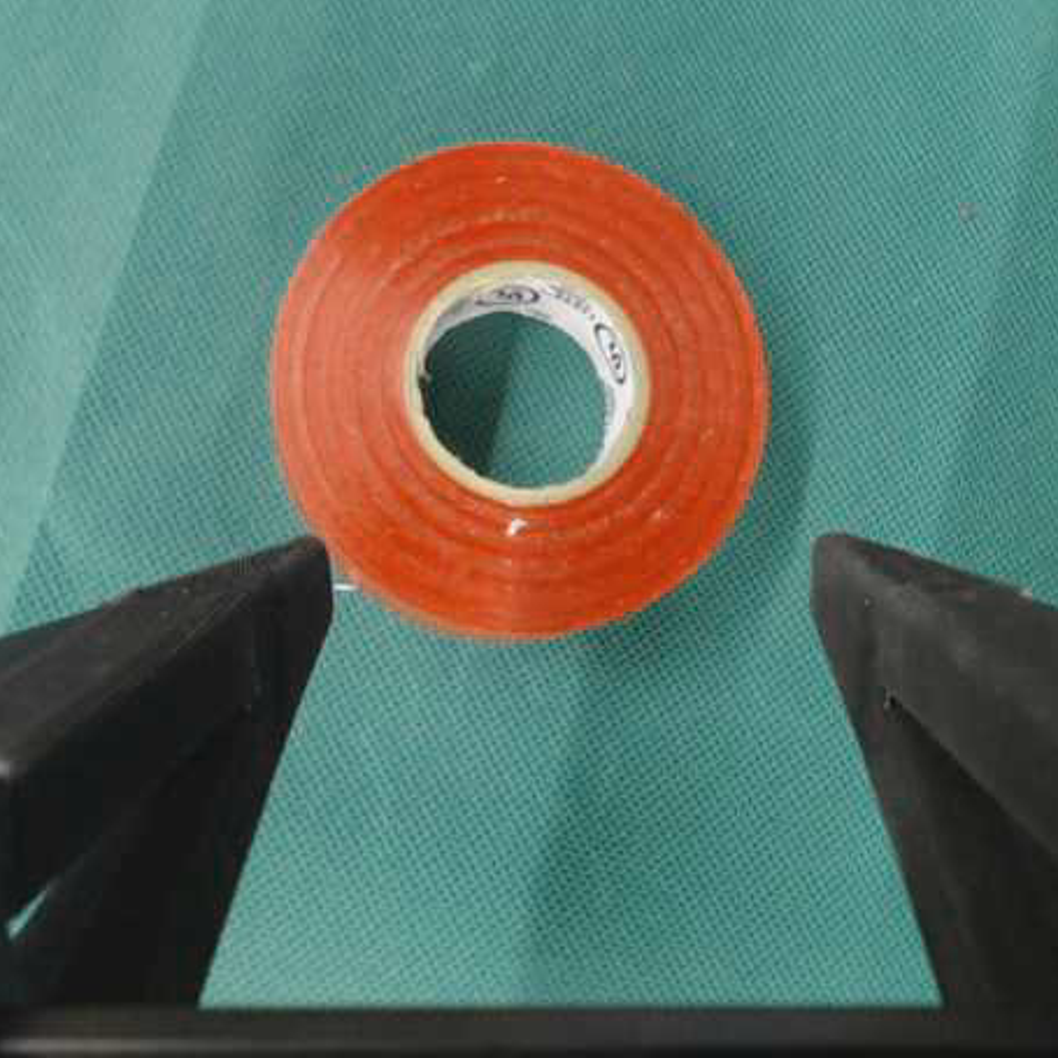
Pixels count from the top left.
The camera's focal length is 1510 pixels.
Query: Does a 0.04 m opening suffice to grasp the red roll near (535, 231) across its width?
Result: no
